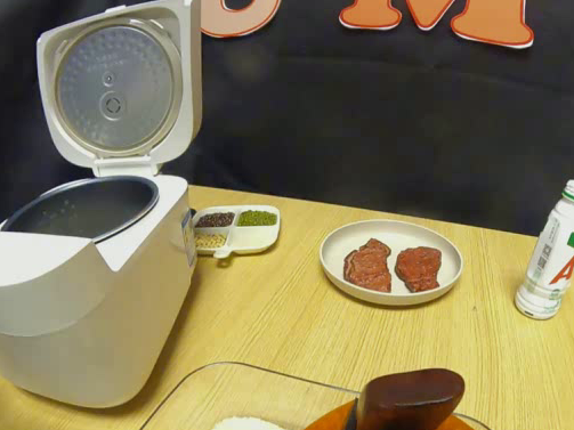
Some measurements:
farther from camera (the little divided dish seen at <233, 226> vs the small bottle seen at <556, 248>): little divided dish
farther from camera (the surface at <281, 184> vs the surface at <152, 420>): surface at <281, 184>
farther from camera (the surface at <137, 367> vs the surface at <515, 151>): surface at <515, 151>
